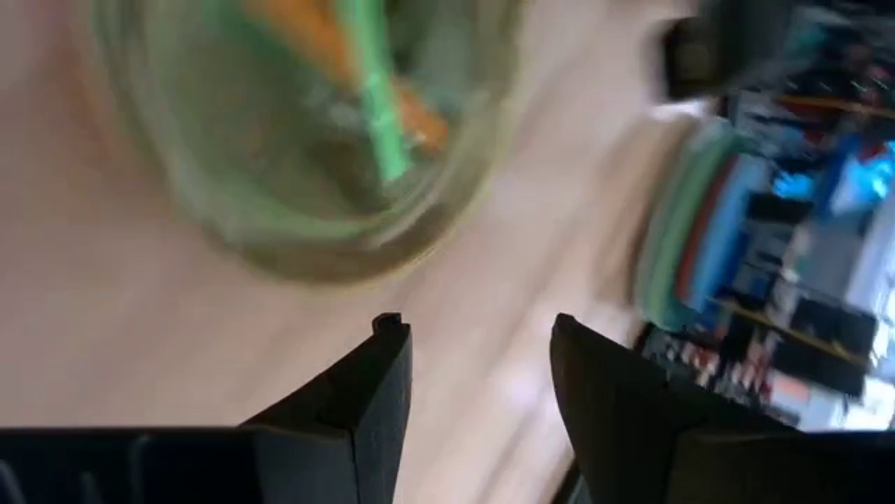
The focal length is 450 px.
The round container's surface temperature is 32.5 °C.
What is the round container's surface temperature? 32.5 °C
For the fingers to point straight at the point at 309,126, how much horizontal and vertical travel is needed, in inches? Roughly is fine. Spell it out. left: two inches, up: two inches
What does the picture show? A blurry view past two dark gripper fingers of a round container holding green and orange items on a pale wooden surface, with a cluttered background on the right.
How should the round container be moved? Keep it upright and steady
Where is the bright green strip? In the round container
